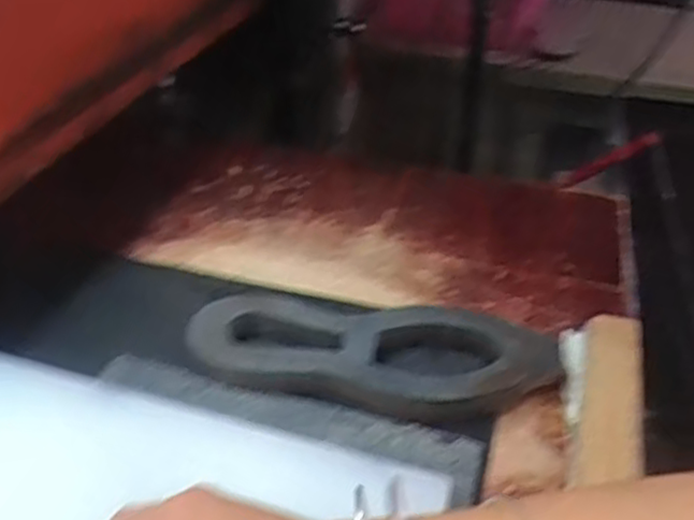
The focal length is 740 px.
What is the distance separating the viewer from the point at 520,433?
48.4 cm

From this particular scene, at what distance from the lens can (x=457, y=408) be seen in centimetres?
47.3

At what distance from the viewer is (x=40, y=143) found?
0.567 m

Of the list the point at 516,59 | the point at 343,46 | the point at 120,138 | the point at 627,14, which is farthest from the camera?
the point at 627,14

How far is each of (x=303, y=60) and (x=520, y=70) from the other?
810 millimetres

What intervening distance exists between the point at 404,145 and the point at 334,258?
85.7cm

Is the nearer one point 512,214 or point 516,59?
point 512,214

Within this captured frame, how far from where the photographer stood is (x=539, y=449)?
0.474 m

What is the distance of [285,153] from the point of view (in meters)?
0.790

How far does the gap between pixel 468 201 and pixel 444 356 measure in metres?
0.216

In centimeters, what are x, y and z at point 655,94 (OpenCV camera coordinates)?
(69.3, -37.2, 166.5)

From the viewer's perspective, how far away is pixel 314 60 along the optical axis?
102.2cm

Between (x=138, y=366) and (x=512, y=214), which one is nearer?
(x=138, y=366)

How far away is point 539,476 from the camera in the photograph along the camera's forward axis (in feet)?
1.501

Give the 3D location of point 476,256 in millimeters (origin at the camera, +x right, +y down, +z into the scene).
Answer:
(116, -3, 666)

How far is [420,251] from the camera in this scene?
65.5 cm

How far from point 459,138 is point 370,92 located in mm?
208

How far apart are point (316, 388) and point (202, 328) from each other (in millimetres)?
88

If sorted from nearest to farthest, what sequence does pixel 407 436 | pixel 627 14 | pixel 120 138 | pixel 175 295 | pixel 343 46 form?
pixel 407 436, pixel 175 295, pixel 120 138, pixel 343 46, pixel 627 14

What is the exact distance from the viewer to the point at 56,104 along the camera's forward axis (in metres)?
0.570

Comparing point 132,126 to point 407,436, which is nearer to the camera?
point 407,436

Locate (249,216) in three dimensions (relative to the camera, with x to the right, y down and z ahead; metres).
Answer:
(-0.091, -0.041, 0.695)

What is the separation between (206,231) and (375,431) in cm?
28.7
